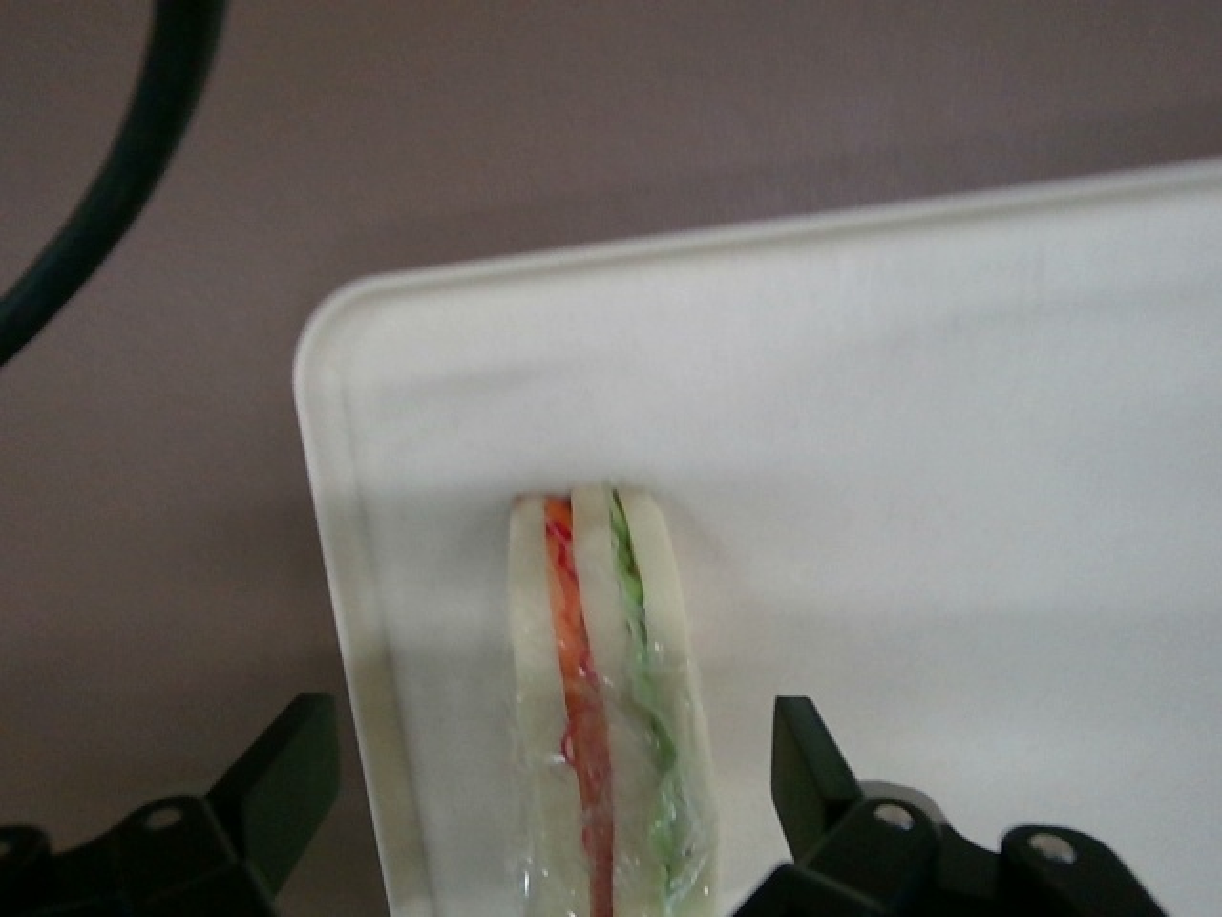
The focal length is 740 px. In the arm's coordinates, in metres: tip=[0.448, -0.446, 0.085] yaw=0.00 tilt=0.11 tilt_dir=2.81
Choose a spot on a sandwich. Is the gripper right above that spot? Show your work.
Sandwich: pixel (613, 734)
Going straight down, the gripper lands at: (586, 642)
Error right in the picture ≈ 0.008 m
Error up in the picture ≈ -0.023 m
Picture right, in the arm's axes = (cos(yaw), sin(yaw)) = (cos(0.00), sin(0.00)) = (1.000, 0.000)
Picture up, in the arm's axes = (-sin(yaw), cos(yaw)) = (0.000, 1.000)
Move = error right × picture right + error up × picture up = 0.008 × (1.000, 0.000) + (-0.023) × (0.000, 1.000) = (0.008, -0.023) m
Target = tip + move = (0.448, -0.446) + (0.008, -0.023) = (0.456, -0.469) m
Distance to move = √(0.008² + (-0.023)²) = 0.024 m
Lined up (within 0.02 m)? 0.024 ≥ 0.02, so no
